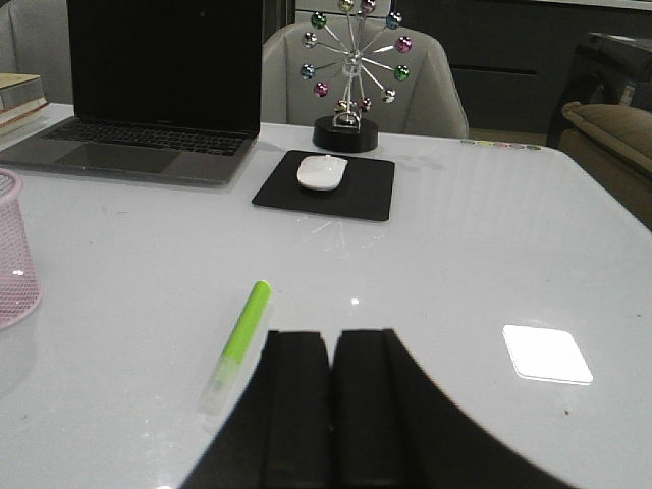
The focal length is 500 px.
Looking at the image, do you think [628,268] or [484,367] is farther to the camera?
[628,268]

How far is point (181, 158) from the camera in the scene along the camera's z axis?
68.1 cm

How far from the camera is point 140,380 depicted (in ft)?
1.11

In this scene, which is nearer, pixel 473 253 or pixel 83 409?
pixel 83 409

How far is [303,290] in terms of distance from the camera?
0.44 meters

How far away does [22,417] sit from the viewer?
0.31m

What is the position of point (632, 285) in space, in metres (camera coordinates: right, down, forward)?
(0.299, 0.051, 0.490)

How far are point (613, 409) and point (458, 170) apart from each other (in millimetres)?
455

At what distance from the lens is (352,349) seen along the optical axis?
4.32 inches

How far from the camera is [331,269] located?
0.48 meters

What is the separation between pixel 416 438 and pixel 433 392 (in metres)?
0.01

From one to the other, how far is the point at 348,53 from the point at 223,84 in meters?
0.20

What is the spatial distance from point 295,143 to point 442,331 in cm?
48.3

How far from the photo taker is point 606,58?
1881 mm

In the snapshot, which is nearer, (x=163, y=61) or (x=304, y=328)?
(x=304, y=328)

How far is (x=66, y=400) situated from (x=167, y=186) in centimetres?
34.1

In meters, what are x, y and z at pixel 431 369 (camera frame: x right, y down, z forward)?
(0.079, 0.100, 0.368)

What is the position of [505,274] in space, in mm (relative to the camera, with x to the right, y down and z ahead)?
(179, 41, 492)

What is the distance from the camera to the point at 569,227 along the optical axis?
599 millimetres

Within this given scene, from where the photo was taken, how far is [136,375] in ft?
1.12

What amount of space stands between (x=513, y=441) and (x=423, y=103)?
0.77 m

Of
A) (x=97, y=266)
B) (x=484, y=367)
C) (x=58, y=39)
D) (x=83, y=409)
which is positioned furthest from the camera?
(x=58, y=39)

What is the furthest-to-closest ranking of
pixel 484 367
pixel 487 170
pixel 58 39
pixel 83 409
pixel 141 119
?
pixel 58 39, pixel 141 119, pixel 487 170, pixel 484 367, pixel 83 409
